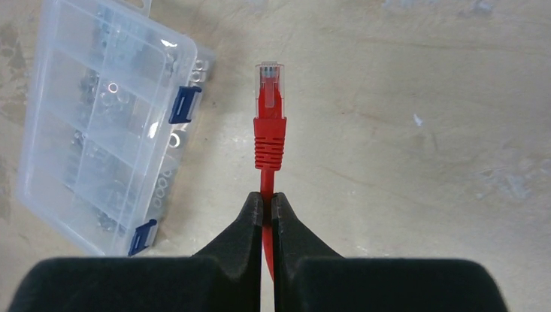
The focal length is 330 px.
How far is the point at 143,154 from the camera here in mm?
236

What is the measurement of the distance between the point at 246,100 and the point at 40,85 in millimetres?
170

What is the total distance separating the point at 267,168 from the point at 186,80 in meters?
0.112

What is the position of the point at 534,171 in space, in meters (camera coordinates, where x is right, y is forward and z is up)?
(0.148, 0.186, -0.009)

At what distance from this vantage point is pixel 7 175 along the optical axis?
14.48 inches

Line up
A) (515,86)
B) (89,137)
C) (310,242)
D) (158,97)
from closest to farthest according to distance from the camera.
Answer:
(310,242)
(515,86)
(158,97)
(89,137)

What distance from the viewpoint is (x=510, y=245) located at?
0.196m

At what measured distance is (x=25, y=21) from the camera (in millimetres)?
315

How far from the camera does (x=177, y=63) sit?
0.213 metres

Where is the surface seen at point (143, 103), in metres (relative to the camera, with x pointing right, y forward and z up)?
(-0.093, 0.229, 0.037)

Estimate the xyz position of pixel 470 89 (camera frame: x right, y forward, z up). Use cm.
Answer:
(11.3, 19.1, 3.9)

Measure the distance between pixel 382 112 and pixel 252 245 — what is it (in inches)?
6.07

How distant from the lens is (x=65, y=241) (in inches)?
13.78

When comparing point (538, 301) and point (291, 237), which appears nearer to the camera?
point (291, 237)

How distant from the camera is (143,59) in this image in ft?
0.735

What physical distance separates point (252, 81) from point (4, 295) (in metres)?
0.451

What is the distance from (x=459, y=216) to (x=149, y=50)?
22.9cm

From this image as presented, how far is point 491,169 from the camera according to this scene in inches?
7.61

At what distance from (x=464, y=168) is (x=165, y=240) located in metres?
0.247

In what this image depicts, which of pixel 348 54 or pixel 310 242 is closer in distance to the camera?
pixel 310 242

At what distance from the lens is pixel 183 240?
0.288 metres

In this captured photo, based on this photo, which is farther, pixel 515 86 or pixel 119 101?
pixel 119 101

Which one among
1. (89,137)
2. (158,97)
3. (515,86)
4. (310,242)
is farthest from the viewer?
(89,137)
